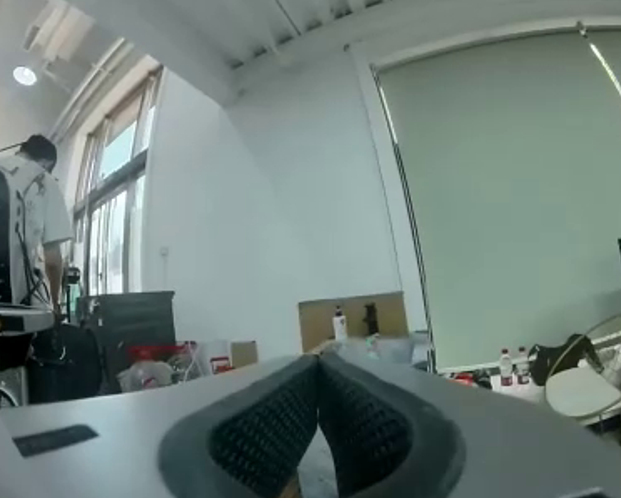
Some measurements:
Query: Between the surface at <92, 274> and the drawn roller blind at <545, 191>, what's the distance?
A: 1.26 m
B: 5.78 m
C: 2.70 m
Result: B
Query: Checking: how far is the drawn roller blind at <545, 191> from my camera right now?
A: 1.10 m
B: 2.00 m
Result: A
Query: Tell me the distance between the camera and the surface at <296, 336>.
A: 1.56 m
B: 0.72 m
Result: A
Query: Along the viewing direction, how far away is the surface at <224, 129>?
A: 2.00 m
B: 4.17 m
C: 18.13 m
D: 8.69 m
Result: A
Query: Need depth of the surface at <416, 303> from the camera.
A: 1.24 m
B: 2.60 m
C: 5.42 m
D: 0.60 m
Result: A
